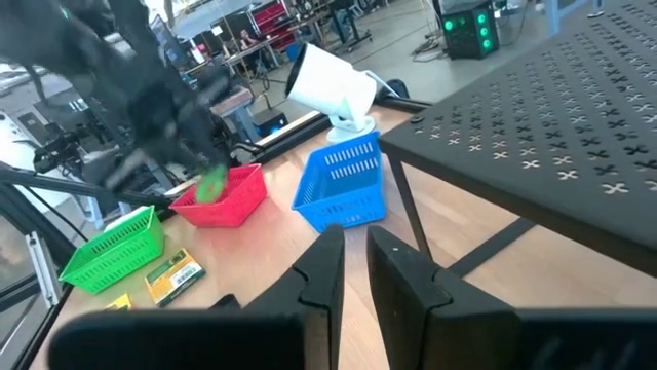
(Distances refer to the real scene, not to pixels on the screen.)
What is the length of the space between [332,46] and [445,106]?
5.048 meters

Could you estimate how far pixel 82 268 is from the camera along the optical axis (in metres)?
0.522

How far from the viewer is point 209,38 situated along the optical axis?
420.5cm

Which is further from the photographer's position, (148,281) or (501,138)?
(148,281)

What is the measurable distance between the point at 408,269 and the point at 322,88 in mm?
547

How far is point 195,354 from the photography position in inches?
1.37

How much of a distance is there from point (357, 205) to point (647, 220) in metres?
0.296

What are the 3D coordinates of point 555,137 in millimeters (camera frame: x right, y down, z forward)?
(104, -21, 150)

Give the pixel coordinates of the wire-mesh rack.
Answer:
(575, 134)

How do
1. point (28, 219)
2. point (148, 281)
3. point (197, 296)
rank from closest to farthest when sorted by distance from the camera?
1. point (197, 296)
2. point (148, 281)
3. point (28, 219)

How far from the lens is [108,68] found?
0.307 metres

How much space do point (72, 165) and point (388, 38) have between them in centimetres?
439.7

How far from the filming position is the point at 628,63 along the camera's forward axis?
7.06 inches

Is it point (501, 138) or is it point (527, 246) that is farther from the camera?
point (527, 246)

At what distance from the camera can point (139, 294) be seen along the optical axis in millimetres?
495

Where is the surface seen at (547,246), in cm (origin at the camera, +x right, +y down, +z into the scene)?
(18.9, 5.4, 28.4)

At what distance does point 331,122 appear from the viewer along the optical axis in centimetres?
77.2

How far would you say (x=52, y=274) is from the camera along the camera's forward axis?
1.993 ft
